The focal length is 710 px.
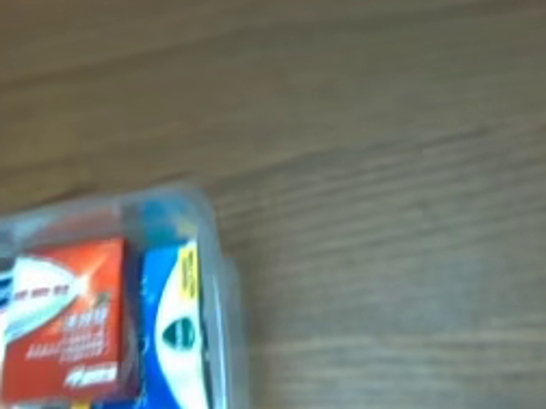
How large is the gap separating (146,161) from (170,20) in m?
0.109

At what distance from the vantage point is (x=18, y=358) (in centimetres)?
37.8

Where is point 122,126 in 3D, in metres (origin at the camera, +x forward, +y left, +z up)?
(0.489, 0.104, 0.054)

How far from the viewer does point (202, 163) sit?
18.38 inches

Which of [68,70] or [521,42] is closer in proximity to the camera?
[521,42]

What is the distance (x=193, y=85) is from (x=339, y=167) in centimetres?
12.0

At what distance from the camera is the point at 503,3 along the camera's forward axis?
18.10 inches

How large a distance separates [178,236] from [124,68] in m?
0.153

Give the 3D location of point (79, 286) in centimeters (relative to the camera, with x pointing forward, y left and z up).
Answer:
(38.5, 10.6, -4.5)

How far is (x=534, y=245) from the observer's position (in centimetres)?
40.5

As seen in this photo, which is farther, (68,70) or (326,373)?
(68,70)

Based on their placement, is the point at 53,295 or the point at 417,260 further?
the point at 417,260

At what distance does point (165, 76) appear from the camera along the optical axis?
1.625 feet

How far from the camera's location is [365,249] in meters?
0.425

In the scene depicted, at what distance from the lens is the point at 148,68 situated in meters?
0.500

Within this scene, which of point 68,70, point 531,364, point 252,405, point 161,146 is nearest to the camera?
point 531,364

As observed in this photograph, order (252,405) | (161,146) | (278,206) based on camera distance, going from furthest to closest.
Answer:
(161,146) > (278,206) > (252,405)

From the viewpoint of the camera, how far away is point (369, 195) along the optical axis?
43.6cm

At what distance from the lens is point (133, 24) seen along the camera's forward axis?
1.692 ft

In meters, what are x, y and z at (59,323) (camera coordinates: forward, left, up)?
(0.380, 0.116, -0.065)

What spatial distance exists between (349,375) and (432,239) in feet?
0.310

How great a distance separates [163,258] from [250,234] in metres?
0.060

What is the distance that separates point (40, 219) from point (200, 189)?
112mm
